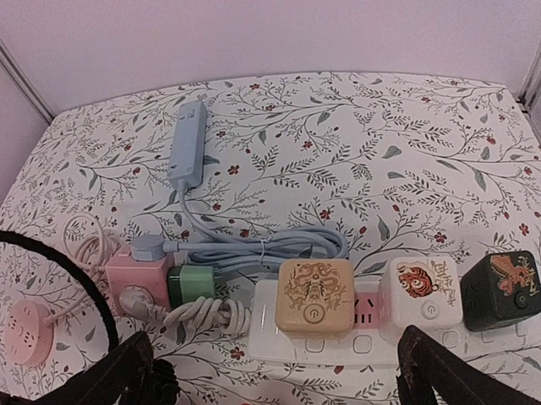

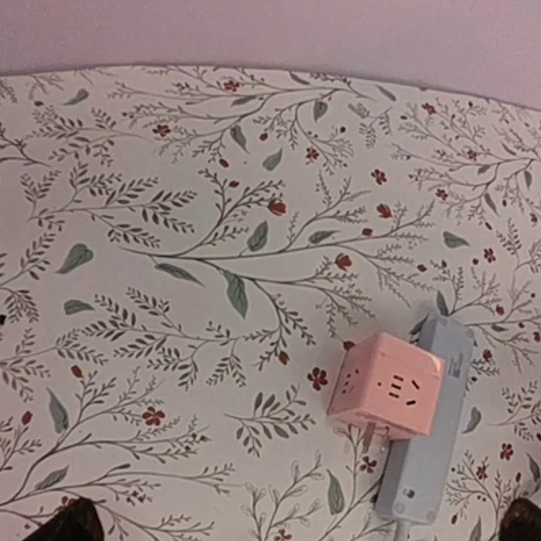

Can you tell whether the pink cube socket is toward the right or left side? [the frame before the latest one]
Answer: left
